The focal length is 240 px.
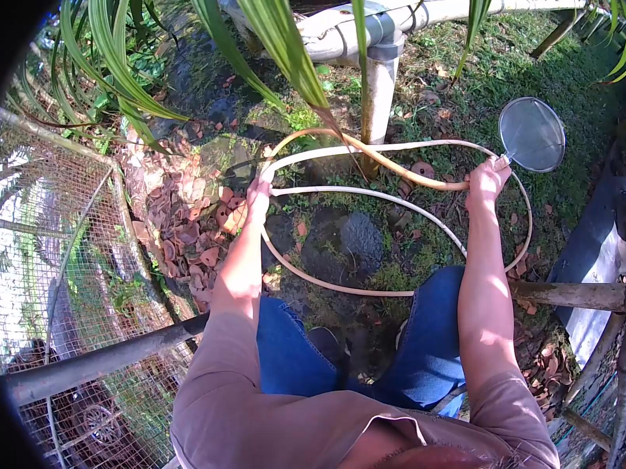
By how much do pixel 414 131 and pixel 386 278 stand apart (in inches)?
21.50

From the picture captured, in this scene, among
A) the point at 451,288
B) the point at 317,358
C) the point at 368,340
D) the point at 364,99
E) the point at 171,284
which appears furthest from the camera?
the point at 171,284

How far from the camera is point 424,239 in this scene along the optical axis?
724mm

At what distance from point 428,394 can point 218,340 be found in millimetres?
387

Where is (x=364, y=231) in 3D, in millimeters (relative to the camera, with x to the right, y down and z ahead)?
(160, -11, 746)

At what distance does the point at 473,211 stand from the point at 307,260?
1.730 ft

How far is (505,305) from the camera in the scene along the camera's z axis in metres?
0.267

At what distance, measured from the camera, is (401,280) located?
0.720 metres

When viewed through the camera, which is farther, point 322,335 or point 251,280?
point 322,335

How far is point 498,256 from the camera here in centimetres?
30.3

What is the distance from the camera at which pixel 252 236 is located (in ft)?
1.717

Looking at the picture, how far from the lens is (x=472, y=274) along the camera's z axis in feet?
1.043

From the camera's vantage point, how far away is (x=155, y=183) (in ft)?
2.958

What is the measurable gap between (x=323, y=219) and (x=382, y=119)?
388 millimetres

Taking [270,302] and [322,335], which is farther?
[322,335]

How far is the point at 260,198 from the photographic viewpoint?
0.583 meters

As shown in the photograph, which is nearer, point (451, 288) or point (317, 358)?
point (451, 288)

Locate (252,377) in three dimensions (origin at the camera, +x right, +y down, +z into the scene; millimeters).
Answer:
(-80, 173, 251)

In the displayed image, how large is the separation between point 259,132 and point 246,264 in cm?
60.2

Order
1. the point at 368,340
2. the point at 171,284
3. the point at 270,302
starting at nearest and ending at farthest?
the point at 270,302
the point at 368,340
the point at 171,284

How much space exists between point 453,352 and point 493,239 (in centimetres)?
21.1

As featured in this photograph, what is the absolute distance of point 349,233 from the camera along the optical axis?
0.749 metres

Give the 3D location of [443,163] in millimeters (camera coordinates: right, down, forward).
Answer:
(461, -259, 744)
